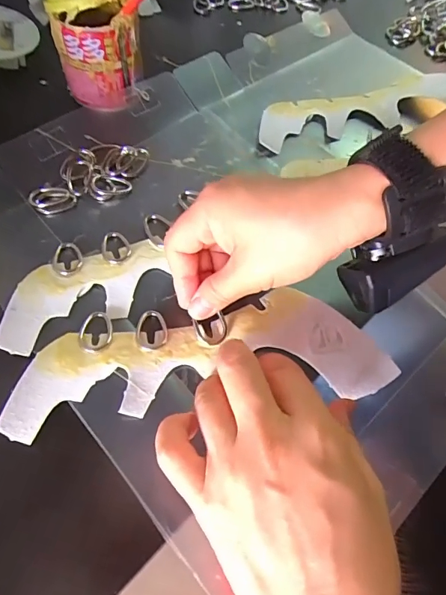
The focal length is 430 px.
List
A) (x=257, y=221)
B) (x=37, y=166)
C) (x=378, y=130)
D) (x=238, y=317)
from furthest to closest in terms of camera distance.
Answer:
(x=378, y=130) → (x=37, y=166) → (x=238, y=317) → (x=257, y=221)

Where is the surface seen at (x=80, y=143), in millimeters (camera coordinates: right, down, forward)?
(-111, -120, 333)

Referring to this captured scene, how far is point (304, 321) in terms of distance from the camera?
265 mm

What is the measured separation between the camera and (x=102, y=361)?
0.250 meters

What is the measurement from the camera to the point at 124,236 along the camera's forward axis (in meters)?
0.303

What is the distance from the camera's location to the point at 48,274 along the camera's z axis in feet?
0.912

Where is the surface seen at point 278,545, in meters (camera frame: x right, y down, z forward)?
(0.020, 0.091, 0.160)

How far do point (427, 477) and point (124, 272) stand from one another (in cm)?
20.9

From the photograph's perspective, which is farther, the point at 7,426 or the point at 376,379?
the point at 376,379

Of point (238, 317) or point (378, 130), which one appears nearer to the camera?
point (238, 317)

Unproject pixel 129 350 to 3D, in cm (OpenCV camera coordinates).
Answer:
(-5.5, 3.1, 25.5)

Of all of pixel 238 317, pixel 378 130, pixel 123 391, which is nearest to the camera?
pixel 123 391

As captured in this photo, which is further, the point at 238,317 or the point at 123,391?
the point at 238,317

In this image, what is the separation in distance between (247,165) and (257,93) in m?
0.096

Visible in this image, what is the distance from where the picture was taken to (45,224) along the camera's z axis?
30.9 centimetres

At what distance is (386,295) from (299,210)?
0.080 metres

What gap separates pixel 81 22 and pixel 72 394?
0.263 metres

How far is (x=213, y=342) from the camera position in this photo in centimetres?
26.5

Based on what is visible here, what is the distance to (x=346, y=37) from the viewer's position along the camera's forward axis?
45.1cm

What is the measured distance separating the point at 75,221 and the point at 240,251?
0.483 feet

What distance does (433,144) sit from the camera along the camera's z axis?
7.96 inches

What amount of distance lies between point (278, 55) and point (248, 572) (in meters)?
0.426

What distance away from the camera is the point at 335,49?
0.440 meters
